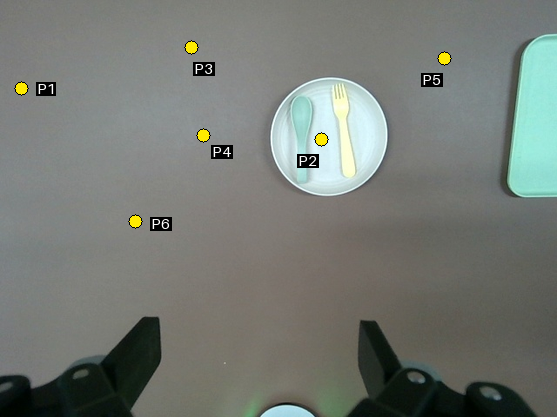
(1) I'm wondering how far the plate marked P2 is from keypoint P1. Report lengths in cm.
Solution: 55.1
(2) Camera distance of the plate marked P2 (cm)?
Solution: 59.9
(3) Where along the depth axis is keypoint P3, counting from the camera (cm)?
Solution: 57.9
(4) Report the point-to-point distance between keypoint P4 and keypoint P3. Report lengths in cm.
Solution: 14.9
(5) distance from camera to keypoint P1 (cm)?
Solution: 60.6
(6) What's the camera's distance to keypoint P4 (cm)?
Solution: 60.8
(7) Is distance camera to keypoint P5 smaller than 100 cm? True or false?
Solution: True
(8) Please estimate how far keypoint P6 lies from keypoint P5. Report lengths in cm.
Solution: 62.5
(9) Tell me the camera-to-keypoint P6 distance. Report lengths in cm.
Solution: 64.5
